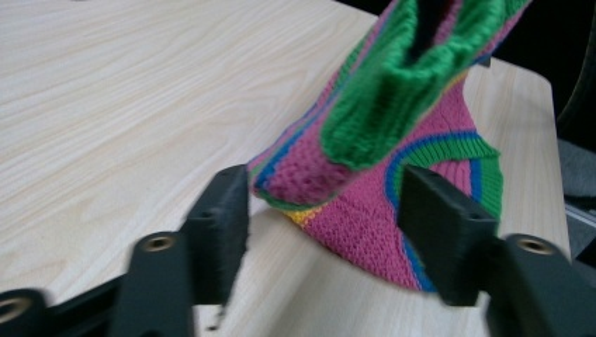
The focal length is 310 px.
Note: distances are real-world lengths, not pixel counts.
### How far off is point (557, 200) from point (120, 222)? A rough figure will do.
296 millimeters

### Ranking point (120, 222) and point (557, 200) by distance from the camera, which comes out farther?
Point (557, 200)

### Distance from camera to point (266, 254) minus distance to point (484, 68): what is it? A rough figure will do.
-206 millimeters

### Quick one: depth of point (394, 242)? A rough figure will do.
173 millimeters

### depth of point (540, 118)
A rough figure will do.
305 millimeters

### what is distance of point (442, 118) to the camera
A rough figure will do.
240 millimeters

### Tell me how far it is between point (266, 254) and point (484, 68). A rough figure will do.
361 millimeters

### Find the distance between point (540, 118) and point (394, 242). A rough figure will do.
249 millimeters

